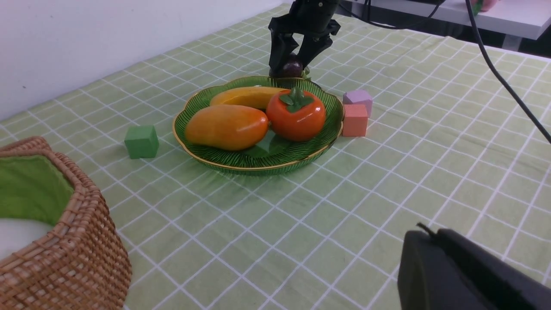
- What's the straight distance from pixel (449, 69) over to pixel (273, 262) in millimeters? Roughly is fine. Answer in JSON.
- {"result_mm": 555}
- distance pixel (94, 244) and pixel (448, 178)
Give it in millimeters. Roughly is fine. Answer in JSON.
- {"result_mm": 427}
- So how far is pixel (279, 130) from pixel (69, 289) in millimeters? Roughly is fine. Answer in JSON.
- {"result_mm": 329}
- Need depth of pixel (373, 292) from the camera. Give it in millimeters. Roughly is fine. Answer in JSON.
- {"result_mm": 382}
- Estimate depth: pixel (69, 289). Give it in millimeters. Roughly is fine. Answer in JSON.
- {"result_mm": 309}
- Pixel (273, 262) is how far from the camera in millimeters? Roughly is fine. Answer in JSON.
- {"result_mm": 413}
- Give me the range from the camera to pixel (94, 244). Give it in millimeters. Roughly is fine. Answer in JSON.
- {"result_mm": 325}
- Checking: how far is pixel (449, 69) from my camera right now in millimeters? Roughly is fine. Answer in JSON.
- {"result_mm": 755}
